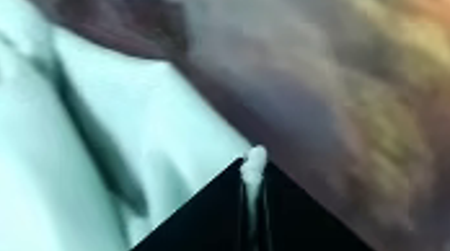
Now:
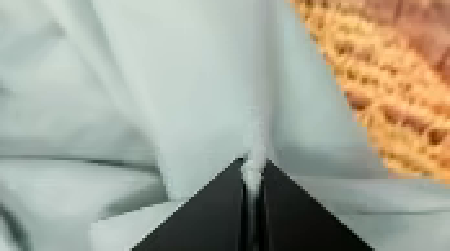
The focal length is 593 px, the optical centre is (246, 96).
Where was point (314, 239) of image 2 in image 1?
on the gripper
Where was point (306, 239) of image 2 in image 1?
on the gripper
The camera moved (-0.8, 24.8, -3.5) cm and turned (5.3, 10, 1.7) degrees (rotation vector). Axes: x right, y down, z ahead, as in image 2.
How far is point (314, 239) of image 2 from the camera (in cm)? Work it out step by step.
In image 1: it moves with the camera, so can't triangulate
Depth by eye ≈ 13.7 cm
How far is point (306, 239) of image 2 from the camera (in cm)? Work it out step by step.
In image 1: it moves with the camera, so can't triangulate
Depth by eye ≈ 13.7 cm
